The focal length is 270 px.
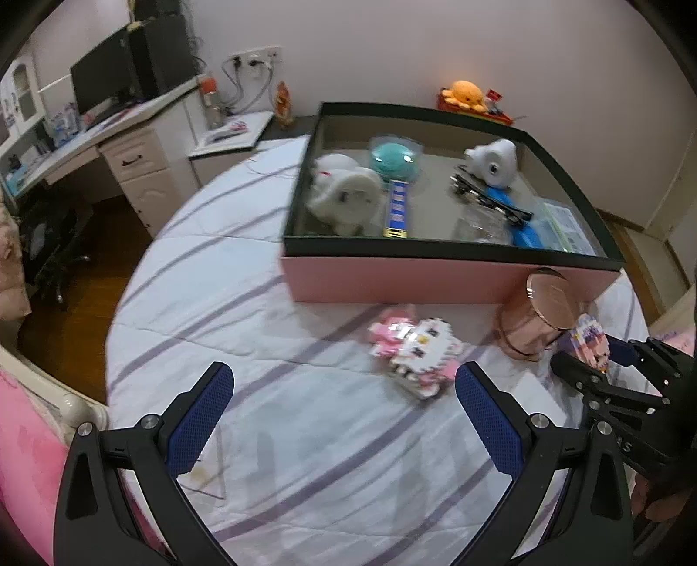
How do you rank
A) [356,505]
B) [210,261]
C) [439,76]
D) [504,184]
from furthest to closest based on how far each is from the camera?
[439,76] > [504,184] > [210,261] > [356,505]

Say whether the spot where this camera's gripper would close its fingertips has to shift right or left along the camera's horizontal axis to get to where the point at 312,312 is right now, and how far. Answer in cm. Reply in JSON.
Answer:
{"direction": "left", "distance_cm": 1.9}

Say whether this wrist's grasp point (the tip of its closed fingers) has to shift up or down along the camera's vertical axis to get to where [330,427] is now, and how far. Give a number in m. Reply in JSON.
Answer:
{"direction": "down", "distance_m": 0.043}

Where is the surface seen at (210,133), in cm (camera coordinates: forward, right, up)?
(96.7, -59.6, 69.2)

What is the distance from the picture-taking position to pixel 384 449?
4.98 inches

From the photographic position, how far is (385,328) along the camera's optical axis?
0.499 ft

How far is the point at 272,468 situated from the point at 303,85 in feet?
4.480

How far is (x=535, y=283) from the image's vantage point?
0.134 metres

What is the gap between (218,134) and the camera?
94.7 centimetres

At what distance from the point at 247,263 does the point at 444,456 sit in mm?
191

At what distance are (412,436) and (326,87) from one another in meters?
1.346

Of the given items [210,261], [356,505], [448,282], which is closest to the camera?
[356,505]

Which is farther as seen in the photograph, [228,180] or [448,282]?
[228,180]

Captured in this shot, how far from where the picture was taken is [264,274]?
0.194 m

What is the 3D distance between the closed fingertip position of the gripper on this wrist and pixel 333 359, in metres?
0.029

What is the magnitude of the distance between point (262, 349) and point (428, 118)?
0.314 m

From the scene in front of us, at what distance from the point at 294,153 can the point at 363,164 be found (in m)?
0.090

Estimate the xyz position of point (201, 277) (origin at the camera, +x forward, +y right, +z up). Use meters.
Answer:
(0.191, -0.111, 0.007)

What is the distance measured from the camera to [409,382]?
13.7 centimetres

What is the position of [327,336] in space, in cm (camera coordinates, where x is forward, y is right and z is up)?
(16.7, -0.9, -3.1)

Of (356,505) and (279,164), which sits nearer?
(356,505)

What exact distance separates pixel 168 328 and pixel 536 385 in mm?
251

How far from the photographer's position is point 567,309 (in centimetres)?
12.3

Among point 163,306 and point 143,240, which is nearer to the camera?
point 163,306

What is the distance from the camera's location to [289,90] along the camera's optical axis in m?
1.007

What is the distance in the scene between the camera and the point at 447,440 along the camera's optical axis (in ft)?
0.418

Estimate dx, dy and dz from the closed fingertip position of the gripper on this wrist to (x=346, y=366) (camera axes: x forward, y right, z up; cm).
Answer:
(2.5, 0.3, -1.3)
